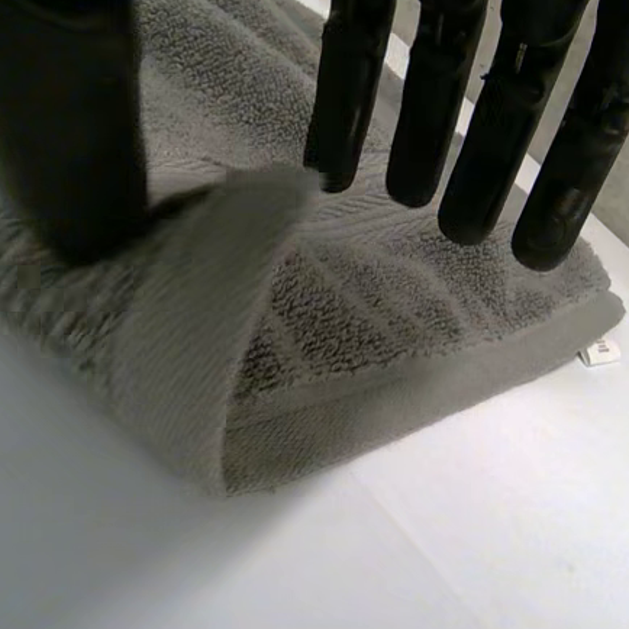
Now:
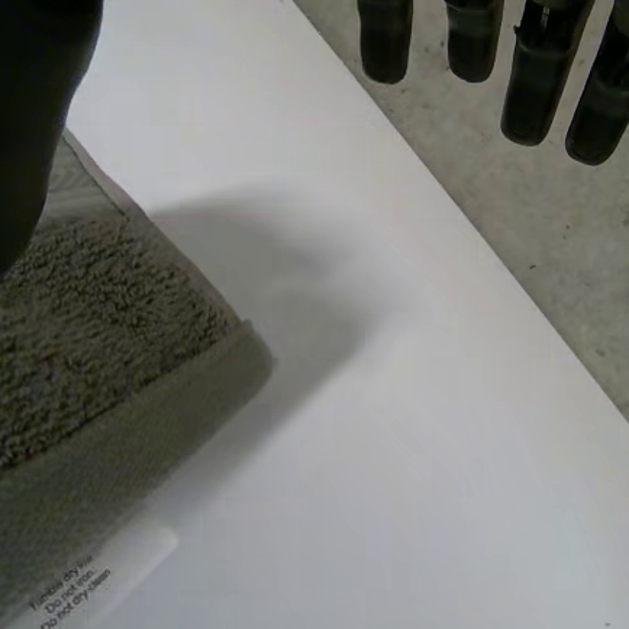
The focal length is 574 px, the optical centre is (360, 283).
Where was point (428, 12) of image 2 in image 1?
out of view
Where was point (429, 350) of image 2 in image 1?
out of view
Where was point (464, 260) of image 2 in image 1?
out of view
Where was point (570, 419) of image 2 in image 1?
out of view
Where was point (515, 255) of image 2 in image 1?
out of view
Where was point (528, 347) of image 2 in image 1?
out of view
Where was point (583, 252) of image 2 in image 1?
out of view
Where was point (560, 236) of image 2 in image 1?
out of view
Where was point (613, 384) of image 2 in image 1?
out of view
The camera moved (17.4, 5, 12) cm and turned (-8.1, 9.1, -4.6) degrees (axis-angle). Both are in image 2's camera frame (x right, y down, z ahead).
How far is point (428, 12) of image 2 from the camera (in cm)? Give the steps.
Same point in image 1: out of view, so can't triangulate
Estimated depth ~ 47.0 cm
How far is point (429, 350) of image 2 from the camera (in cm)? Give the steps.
Same point in image 1: out of view, so can't triangulate
Estimated depth ~ 31.5 cm
